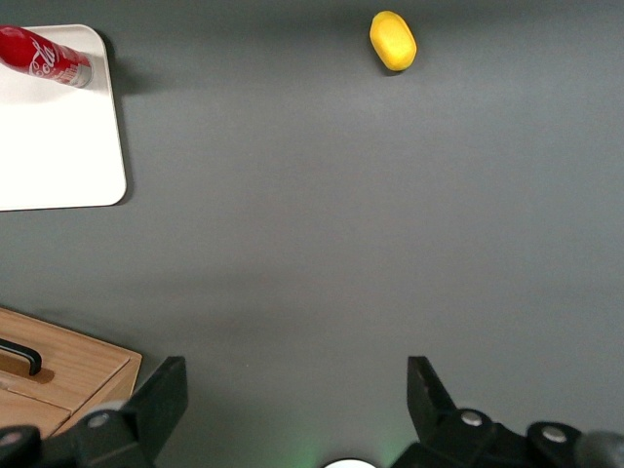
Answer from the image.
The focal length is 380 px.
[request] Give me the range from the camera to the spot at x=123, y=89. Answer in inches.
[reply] 22.8
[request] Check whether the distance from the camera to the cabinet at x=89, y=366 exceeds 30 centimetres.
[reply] yes
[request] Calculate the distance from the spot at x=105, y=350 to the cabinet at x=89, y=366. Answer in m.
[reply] 0.050
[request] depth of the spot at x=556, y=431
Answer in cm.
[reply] 8.8
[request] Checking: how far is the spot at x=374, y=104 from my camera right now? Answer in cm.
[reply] 58.3
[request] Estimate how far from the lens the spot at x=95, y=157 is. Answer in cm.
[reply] 59.8
